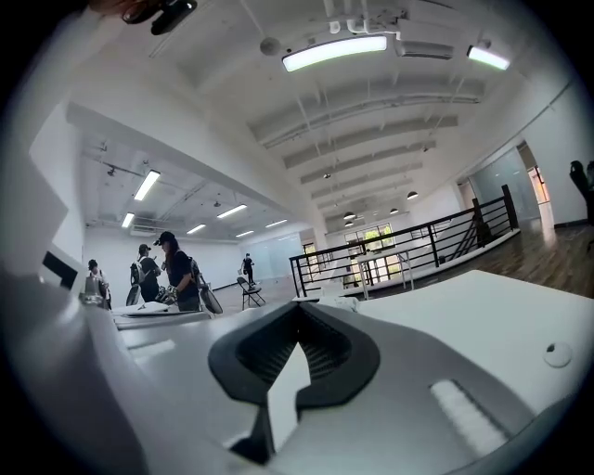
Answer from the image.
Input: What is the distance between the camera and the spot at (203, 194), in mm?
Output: 3740
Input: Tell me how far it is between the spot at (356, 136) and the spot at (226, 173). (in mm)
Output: 3223
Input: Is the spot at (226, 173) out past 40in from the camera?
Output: Yes
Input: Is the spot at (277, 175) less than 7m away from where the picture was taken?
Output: Yes
